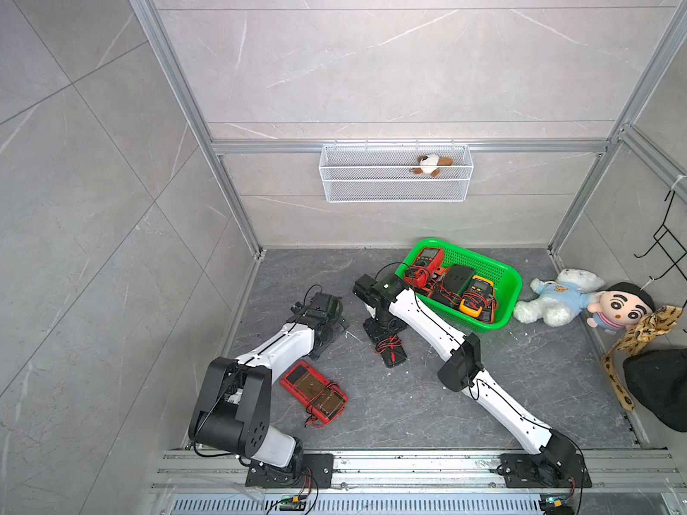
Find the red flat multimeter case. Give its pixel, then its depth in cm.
(324, 399), 82.1 cm
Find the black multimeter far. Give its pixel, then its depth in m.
(457, 278), 1.034 m
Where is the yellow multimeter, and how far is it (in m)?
(479, 301), 0.957 m
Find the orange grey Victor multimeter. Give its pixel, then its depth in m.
(489, 306), 0.996 m
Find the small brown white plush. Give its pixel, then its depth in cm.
(427, 164), 88.2 cm
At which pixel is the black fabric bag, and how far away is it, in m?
(677, 385), 0.671 m
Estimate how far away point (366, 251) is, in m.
1.218
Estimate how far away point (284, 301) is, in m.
1.072
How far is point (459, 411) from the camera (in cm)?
84.3
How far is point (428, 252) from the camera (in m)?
1.094
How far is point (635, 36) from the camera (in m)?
0.742
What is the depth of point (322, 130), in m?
0.911
